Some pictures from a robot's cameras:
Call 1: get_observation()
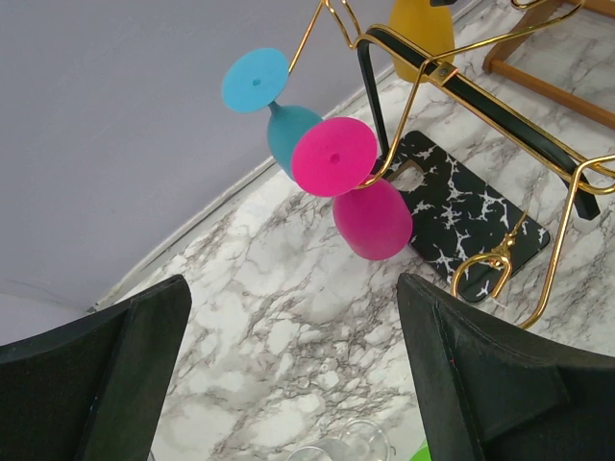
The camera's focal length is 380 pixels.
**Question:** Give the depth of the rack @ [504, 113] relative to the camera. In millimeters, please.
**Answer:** 280 mm

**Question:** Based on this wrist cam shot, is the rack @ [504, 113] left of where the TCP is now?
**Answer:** no

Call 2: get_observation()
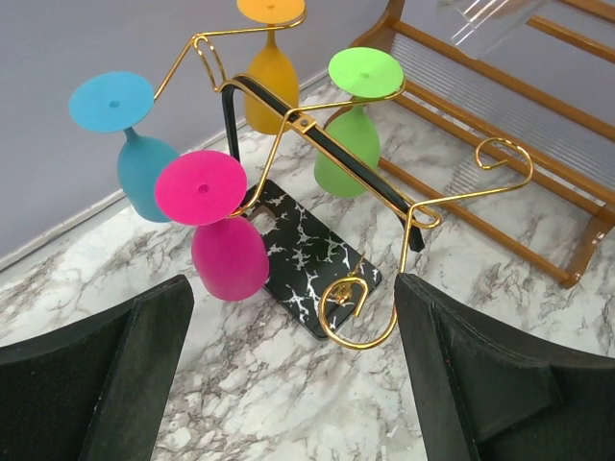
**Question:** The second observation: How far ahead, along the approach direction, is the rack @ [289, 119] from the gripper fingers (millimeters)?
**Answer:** 233 mm

